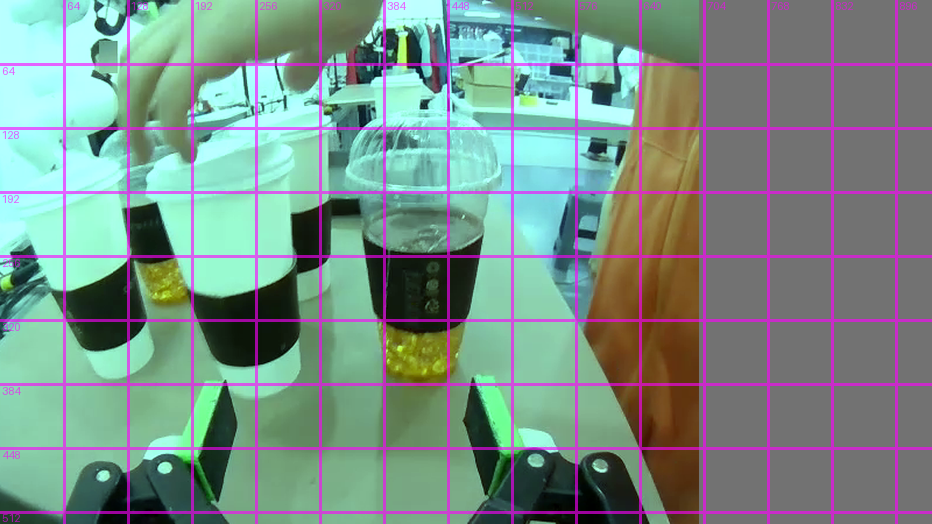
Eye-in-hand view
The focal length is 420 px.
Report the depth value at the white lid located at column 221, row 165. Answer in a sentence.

Its depth is about 20 cm.

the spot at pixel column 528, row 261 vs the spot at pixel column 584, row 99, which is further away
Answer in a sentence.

The spot at pixel column 584, row 99, it's more distant.

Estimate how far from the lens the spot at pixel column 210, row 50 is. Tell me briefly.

Roughly 17 cm from the viewpoint.

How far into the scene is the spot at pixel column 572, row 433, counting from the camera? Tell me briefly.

Maybe 23 cm.

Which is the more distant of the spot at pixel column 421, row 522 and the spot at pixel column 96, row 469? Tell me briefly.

The spot at pixel column 421, row 522.

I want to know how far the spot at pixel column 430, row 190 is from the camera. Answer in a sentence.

The spot at pixel column 430, row 190 sits about 21 cm away.

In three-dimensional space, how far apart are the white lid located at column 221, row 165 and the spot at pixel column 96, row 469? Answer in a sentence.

My estimate is 16 cm.

